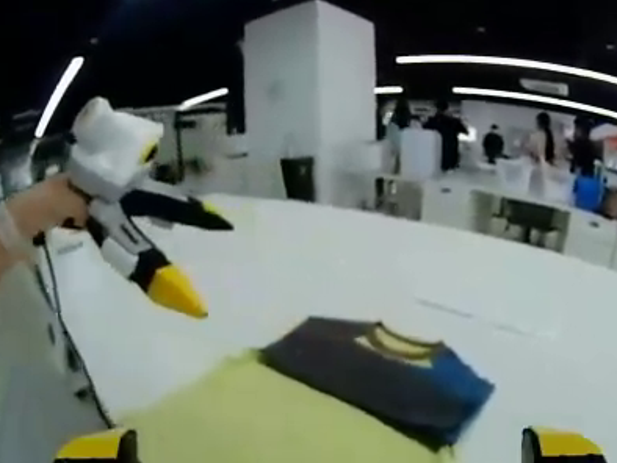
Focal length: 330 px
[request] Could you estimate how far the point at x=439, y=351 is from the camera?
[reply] It's roughly 0.474 meters from the lens.
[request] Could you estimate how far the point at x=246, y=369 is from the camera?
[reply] It's roughly 0.461 meters from the lens.
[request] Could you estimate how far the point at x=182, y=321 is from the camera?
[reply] It's roughly 0.607 meters from the lens.
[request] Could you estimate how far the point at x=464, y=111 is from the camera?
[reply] It's roughly 5.791 meters from the lens.
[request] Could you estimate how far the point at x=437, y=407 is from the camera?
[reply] It's roughly 0.356 meters from the lens.
